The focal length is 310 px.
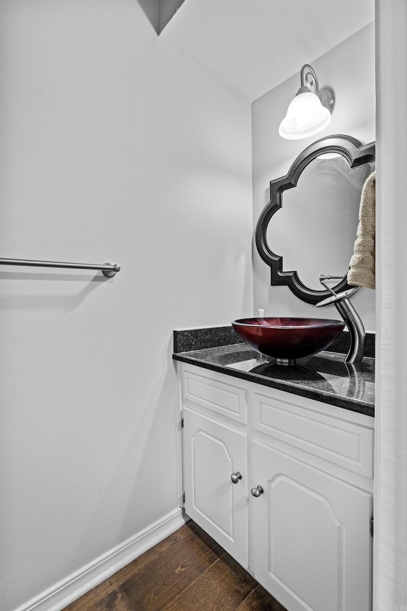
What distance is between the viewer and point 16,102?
986 mm

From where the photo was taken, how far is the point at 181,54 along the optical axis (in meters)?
1.42

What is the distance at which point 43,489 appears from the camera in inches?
41.5

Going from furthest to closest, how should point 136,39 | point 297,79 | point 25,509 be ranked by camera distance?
point 297,79, point 136,39, point 25,509

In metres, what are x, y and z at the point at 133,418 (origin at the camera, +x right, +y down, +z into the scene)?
(-0.29, 0.47, 1.28)

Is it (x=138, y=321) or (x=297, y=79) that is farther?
(x=297, y=79)

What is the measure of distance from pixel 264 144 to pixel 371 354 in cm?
119

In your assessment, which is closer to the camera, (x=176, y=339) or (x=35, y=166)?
(x=35, y=166)

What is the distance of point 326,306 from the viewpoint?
56.1 inches

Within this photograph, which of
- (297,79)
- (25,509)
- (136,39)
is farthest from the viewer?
(297,79)

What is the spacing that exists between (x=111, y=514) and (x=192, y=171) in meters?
1.50

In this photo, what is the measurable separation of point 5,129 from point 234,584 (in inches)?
68.2

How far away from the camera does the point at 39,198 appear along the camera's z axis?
104cm

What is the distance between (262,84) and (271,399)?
156cm

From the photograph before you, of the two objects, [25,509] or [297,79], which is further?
[297,79]

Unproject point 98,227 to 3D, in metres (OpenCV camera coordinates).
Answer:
(-0.39, -0.29, 1.18)

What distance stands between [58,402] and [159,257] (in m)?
0.68

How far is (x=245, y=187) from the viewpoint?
1719 mm

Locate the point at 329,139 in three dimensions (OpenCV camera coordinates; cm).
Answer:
(55, -73, 138)

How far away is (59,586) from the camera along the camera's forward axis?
108 centimetres

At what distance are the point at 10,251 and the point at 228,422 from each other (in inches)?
37.2

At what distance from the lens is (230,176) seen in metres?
1.64

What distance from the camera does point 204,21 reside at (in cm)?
128
